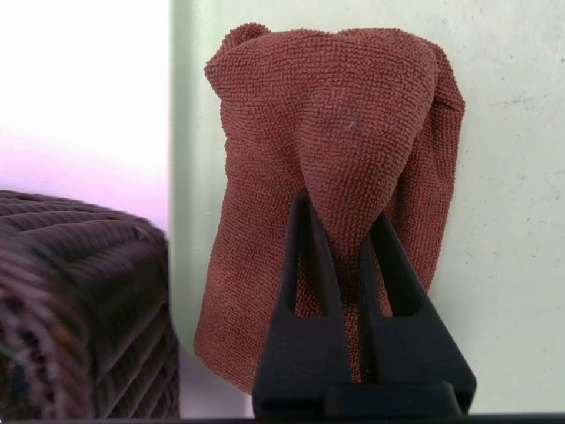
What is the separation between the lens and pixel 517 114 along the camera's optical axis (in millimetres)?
130

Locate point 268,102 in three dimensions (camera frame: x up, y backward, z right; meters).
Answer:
(0.031, -0.108, -0.004)

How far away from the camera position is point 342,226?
10.1 centimetres

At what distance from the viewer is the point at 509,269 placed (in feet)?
0.469

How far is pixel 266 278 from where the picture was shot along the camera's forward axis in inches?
5.09

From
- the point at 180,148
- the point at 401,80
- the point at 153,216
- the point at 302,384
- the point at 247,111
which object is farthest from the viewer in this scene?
the point at 153,216

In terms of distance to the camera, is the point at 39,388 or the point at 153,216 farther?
the point at 153,216

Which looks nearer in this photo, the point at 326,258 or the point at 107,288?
the point at 326,258

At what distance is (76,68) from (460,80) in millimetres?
205

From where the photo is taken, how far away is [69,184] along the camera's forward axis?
0.823ft

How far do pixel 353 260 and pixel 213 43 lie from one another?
0.126m

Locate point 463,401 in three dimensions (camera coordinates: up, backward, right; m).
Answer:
(-0.034, -0.065, 0.032)

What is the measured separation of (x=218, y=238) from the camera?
141 millimetres

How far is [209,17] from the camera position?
0.567ft

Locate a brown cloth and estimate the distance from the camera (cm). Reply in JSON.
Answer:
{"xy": [261, 194], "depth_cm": 12.5}

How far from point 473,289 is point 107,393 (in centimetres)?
14.7

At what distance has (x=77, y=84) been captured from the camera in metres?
0.226

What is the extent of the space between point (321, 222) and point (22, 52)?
0.779ft
